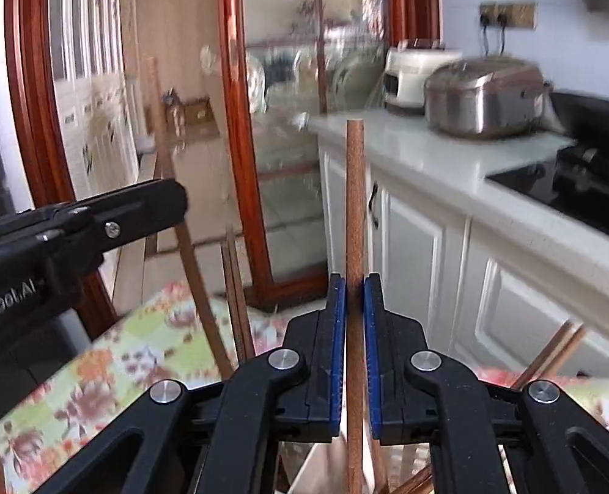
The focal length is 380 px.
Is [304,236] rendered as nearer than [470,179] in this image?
No

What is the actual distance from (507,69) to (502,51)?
14.24 inches

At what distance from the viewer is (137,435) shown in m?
0.064

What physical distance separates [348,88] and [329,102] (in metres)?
0.102

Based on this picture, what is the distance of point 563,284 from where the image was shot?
452 mm

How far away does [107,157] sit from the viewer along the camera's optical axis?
217.7cm

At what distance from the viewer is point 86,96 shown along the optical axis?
169.4 cm

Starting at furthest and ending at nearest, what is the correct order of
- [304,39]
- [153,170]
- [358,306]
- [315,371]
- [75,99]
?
[153,170]
[75,99]
[304,39]
[358,306]
[315,371]

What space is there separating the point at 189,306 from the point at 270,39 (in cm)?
107.3

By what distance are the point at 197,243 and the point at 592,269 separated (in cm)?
213.4

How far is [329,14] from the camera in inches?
49.34

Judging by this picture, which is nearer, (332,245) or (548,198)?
(548,198)

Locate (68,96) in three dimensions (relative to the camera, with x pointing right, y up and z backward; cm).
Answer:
(-110.7, 62.7, -137.7)

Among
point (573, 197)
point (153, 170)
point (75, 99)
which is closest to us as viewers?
point (573, 197)

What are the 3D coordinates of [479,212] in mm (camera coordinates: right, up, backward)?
(286, 52, -574)

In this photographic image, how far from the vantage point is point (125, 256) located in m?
2.169

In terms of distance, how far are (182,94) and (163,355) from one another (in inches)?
219.98

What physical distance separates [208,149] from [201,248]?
2.330m

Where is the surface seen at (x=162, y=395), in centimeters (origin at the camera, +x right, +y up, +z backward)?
(-3.1, -3.3, -7.3)

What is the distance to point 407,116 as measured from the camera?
117.7 centimetres

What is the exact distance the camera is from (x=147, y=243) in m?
2.309

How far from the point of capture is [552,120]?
0.872m

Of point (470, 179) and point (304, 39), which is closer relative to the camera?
point (470, 179)
